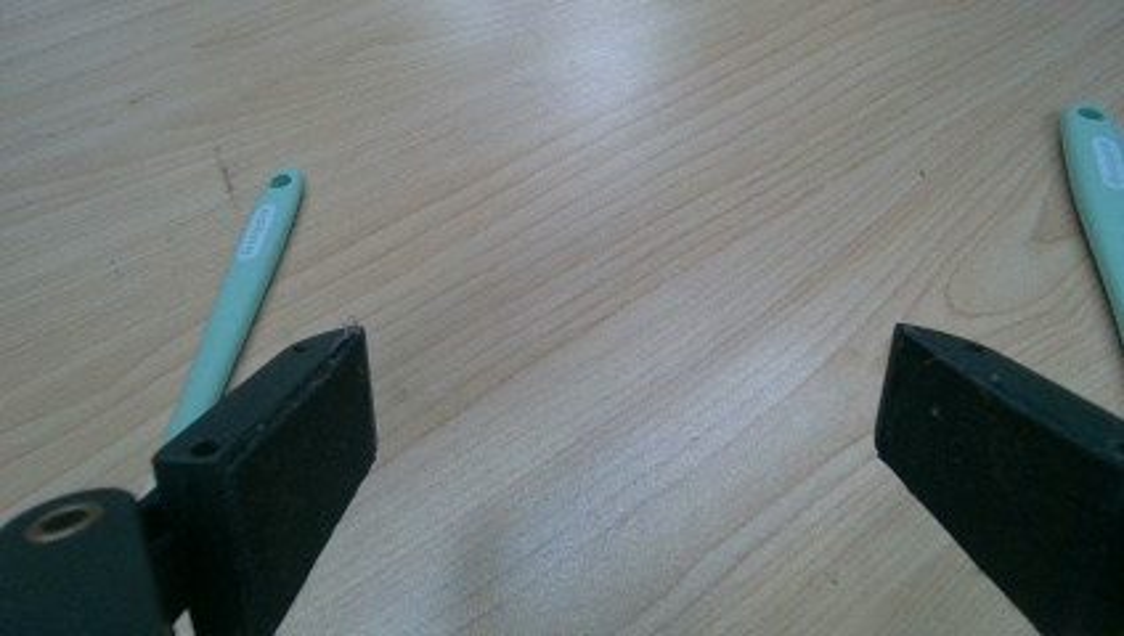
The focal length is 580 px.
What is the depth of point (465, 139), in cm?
21.7
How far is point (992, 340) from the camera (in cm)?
15.8
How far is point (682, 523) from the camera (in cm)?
13.7
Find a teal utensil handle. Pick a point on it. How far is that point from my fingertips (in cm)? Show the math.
Where the fingertips would meet: at (612, 356), depth ≈ 11.4 cm
Teal utensil handle: at (258, 247), depth ≈ 18.4 cm
Forward = object depth − fingertip depth = 18.4 − 11.4 = 7.0 cm
Right of the fingertips ≈ -10.7 cm
Down from the fingertips ≈ -3.0 cm
Straight-line distance = √(forward² + right² + down²) = √(7.0² + (-10.7)² + (-3.0)²) = 13.1 cm
